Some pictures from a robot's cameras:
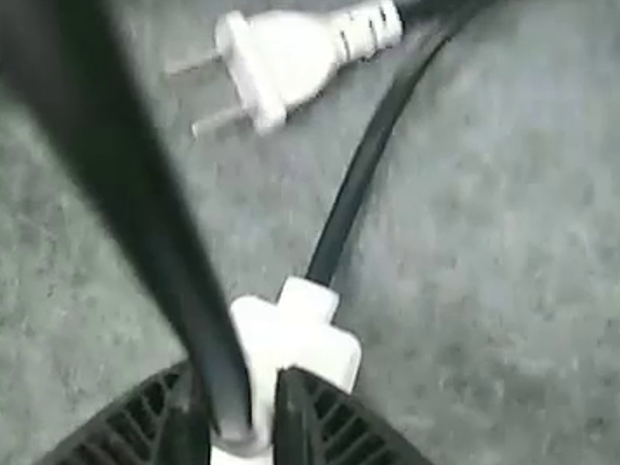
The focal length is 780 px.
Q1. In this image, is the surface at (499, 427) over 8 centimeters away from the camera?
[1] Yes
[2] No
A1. [1]

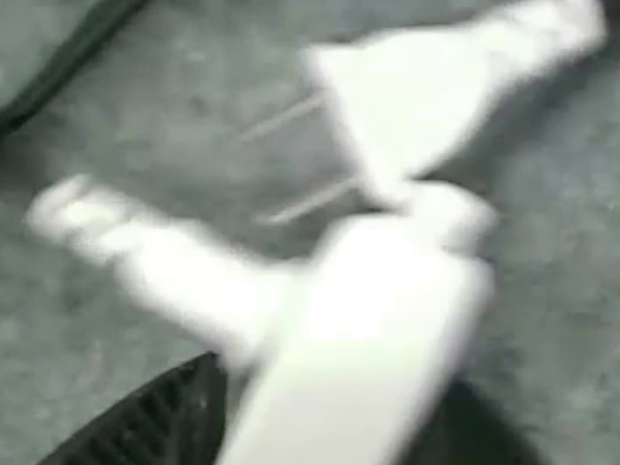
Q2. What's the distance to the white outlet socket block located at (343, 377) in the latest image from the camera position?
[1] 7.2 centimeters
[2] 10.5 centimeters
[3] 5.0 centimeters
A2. [2]

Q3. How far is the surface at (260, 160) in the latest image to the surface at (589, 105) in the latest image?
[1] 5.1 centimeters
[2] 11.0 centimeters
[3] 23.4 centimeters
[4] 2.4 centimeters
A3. [1]

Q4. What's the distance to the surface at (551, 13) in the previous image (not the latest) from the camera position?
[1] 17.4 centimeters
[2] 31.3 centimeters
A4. [1]

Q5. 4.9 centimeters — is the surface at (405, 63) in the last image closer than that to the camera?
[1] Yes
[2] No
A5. [2]

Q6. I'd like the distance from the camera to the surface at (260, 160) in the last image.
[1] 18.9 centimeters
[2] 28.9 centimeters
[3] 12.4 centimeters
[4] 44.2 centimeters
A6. [3]

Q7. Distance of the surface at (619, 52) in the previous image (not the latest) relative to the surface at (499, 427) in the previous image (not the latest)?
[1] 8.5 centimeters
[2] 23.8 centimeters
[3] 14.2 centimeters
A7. [1]

